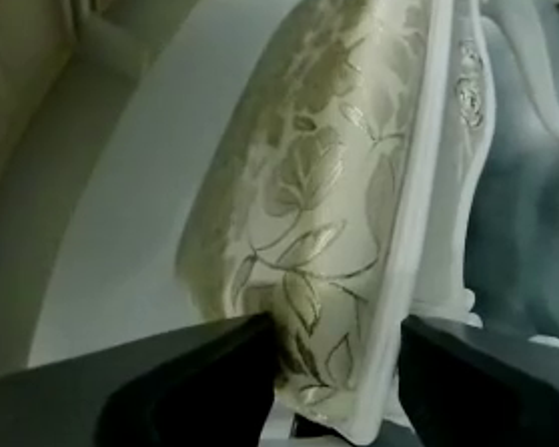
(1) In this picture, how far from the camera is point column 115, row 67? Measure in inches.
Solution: About 11.7 inches.
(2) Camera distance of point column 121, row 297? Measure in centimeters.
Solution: About 41.5 centimeters.
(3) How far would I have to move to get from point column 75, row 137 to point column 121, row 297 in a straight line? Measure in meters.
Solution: About 0.220 meters.
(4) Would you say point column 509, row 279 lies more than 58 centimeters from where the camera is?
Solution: No.
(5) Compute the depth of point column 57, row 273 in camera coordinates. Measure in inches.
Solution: About 14.6 inches.
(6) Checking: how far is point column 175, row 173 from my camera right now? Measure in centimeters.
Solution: About 44.9 centimeters.
